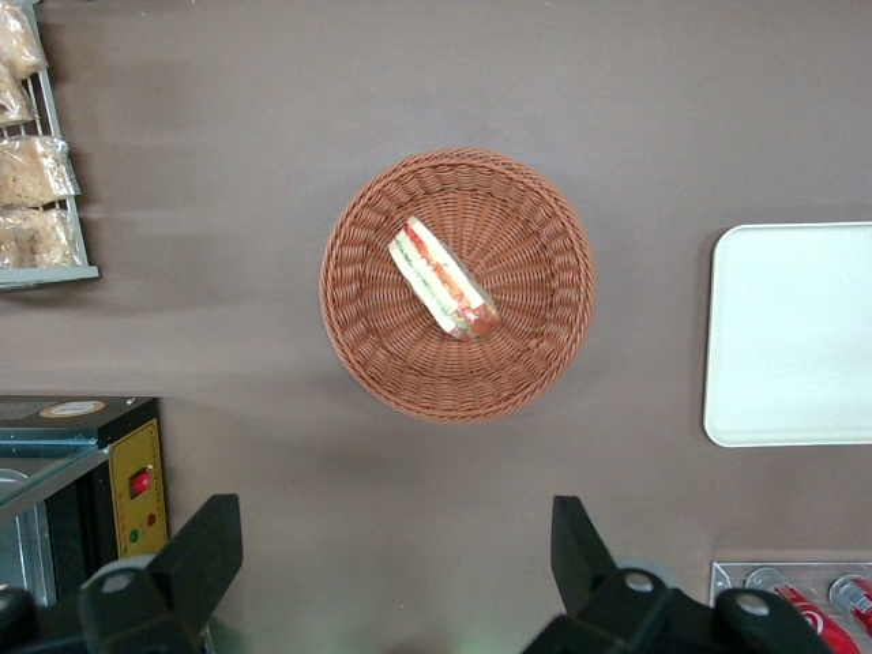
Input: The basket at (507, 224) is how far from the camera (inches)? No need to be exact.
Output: 23 inches.
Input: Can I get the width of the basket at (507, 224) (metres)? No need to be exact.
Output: 0.29 metres.
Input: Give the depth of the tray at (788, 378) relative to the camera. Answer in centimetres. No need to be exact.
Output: 63 centimetres.
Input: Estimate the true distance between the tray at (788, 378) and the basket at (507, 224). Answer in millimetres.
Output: 387 millimetres.
